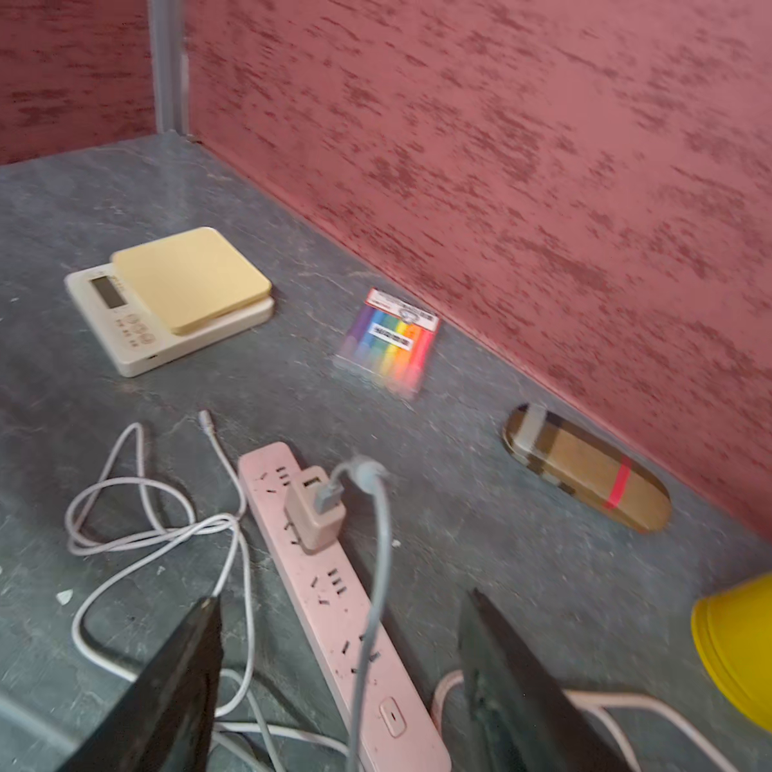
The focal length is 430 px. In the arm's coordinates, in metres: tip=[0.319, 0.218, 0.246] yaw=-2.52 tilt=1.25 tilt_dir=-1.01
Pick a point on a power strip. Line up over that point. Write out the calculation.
Power strip: at (402, 744)
Spot straight below the gripper: (258, 760)
Offset right in the image ≈ 0.081 m
Offset up in the image ≈ 0.007 m
Image right, in the arm's axes = (cos(yaw), sin(yaw)) = (cos(-2.52), sin(-2.52)) = (-0.813, -0.582)
Image up, in the arm's axes = (-sin(yaw), cos(yaw)) = (0.582, -0.813)
Move = offset right × image right + offset up × image up = 0.081 × (-0.813, -0.582) + 0.007 × (0.582, -0.813) = (-0.062, -0.053) m
New position = tip + move = (0.319, 0.218) + (-0.062, -0.053) = (0.257, 0.165) m
Distance to move = √((-0.062)² + (-0.053)²) = 0.082 m
Lined up before moving (within 0.02 m)? 0.082 ≥ 0.02, so no
